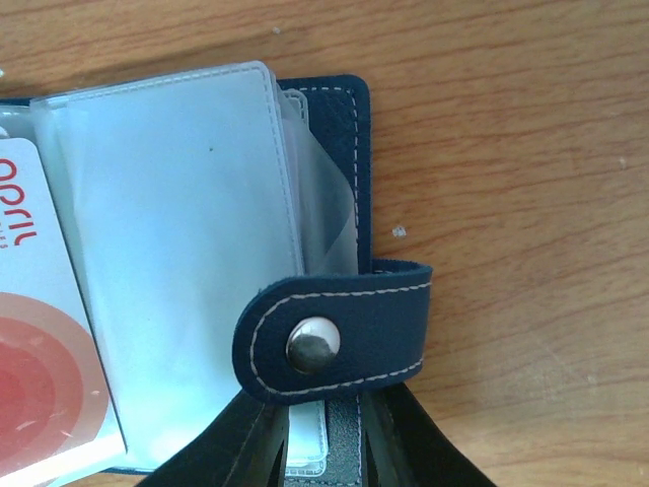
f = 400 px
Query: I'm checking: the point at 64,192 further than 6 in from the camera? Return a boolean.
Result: False
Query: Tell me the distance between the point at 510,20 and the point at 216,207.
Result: Approx. 7.4 cm.
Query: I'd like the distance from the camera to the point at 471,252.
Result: Approx. 9.1 cm.
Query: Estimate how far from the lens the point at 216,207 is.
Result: Approx. 8.6 cm.
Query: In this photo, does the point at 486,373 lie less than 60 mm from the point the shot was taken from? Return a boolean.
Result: False
